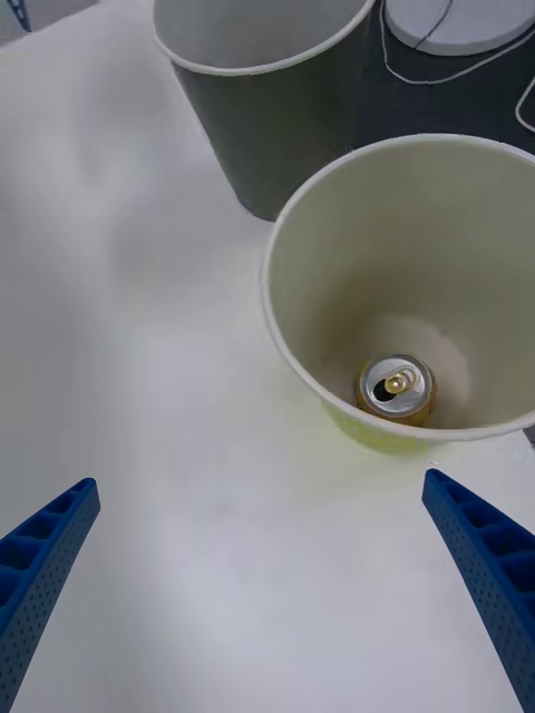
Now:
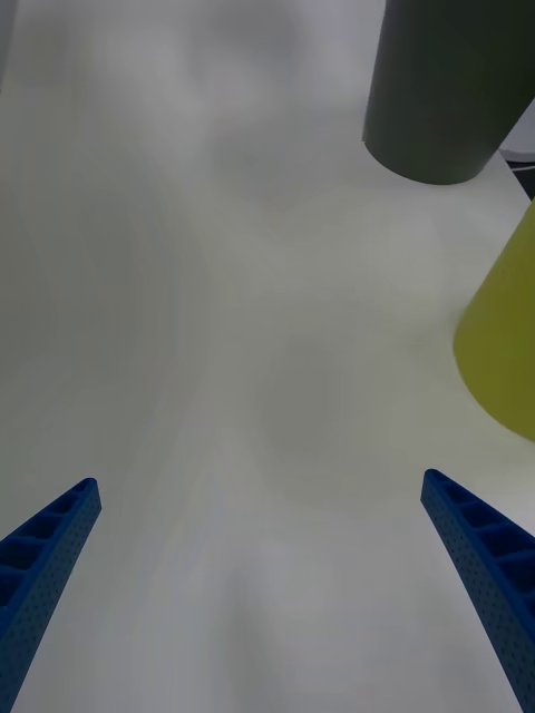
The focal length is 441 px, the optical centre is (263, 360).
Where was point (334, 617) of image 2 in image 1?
[239, 618]
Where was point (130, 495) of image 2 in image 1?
[96, 564]
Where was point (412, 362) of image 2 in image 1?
[283, 407]
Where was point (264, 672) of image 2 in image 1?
[198, 662]
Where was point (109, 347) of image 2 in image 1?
[63, 458]
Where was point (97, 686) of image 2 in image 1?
[98, 689]
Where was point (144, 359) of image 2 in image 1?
[87, 461]
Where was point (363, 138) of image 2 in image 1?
[230, 192]
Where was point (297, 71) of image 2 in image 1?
[167, 134]
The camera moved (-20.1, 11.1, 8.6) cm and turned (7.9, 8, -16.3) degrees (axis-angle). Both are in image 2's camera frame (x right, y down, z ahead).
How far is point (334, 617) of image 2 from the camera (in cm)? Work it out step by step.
Same point in image 1: (239, 618)
Lens distortion: small
Without the rotation = (239, 618) rotated by (-7.9, -8, 16.3) degrees = (81, 687)
Parallax in x = 81 − 334 = -253 px
Pixels from centre = 81 − 263 = -182 px
Depth = (focal length × move right − pixels from centre × move ahead) ÷ parallax = (441 × (-20.1) − (-182) × 8.6) ÷ (-253) = (-8864.1 − (-1565.2)) ÷ (-253) = -7298.9 ÷ (-253) = 28.8 cm
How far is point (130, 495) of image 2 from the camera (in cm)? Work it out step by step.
Same point in image 1: (96, 564)
Lens distortion: small
Without the rotation = (96, 564) rotated by (-7.9, -8, 16.3) degrees = (-64, 587)
Parallax in x = -64 − 130 = -194 px
Pixels from centre = -64 − 263 = -327 px
Depth = (focal length × move right − pixels from centre × move ahead) ÷ parallax = (441 × (-20.1) − (-327) × 8.6) ÷ (-194) = (-8864.1 − (-2812.2)) ÷ (-194) = -6051.9 ÷ (-194) = 31.2 cm
